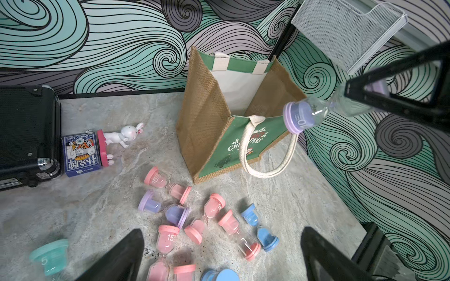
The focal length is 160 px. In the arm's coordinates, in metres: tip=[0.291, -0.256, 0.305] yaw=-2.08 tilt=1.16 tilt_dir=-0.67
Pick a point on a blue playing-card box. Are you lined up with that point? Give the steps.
Blue playing-card box: pixel (80, 145)
Where the gripper would land if lowered vertically: (172, 262)
Offset right in the picture ≈ -0.242 m
Offset up in the picture ≈ 0.199 m
Picture right, in the arm's axes = (cos(yaw), sin(yaw)) = (cos(-2.08), sin(-2.08)) = (-0.487, -0.873)
Picture up, in the arm's axes = (-sin(yaw), cos(yaw)) = (0.873, -0.487)
Move = offset right · picture right + offset up · picture up = -0.242 · (-0.487, -0.873) + 0.199 · (0.873, -0.487) = (0.292, 0.114) m
Target = tip + move = (0.291, -0.256) + (0.292, 0.114) = (0.583, -0.142) m
Length of the move = √(0.292² + 0.114²) = 0.313 m
Lined up (within 0.02 m)? 0.313 ≥ 0.02, so no
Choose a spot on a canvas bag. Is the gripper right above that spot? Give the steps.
Canvas bag: pixel (256, 85)
Where the gripper would land if lowered vertically: (172, 262)
Offset right in the picture ≈ 0.151 m
Offset up in the picture ≈ 0.386 m
Picture right, in the arm's axes = (cos(yaw), sin(yaw)) = (cos(-2.08), sin(-2.08)) = (-0.487, -0.873)
Picture up, in the arm's axes = (-sin(yaw), cos(yaw)) = (0.873, -0.487)
Move = offset right · picture right + offset up · picture up = 0.151 · (-0.487, -0.873) + 0.386 · (0.873, -0.487) = (0.263, -0.320) m
Target = tip + move = (0.291, -0.256) + (0.263, -0.320) = (0.554, -0.576) m
Length of the move = √(0.263² + (-0.320)²) = 0.414 m
Lined up (within 0.02 m)? 0.414 ≥ 0.02, so no
